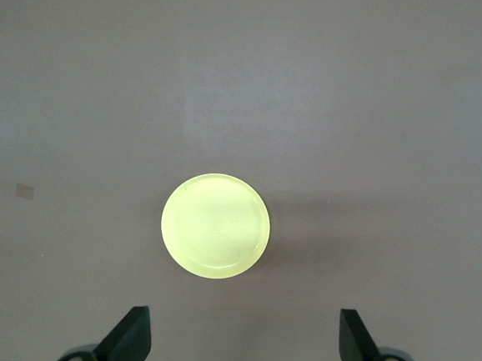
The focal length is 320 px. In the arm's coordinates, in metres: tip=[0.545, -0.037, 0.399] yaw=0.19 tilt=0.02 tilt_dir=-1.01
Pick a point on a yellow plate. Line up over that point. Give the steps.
Yellow plate: at (215, 226)
Where the gripper would land: (258, 200)
Error right in the picture ≈ -0.076 m
Error up in the picture ≈ -0.045 m
Picture right, in the arm's axes = (cos(yaw), sin(yaw)) = (cos(0.19), sin(0.19)) = (0.982, 0.189)
Picture up, in the arm's axes = (-sin(yaw), cos(yaw)) = (-0.189, 0.982)
Move = error right · picture right + error up · picture up = -0.076 · (0.982, 0.189) + (-0.045) · (-0.189, 0.982) = (-0.066, -0.059) m
New position = tip + move = (0.545, -0.037) + (-0.066, -0.059) = (0.479, -0.096) m
Length of the move = √((-0.066)² + (-0.059)²) = 0.089 m
Lined up already (within 0.02 m)? 0.089 ≥ 0.02, so no
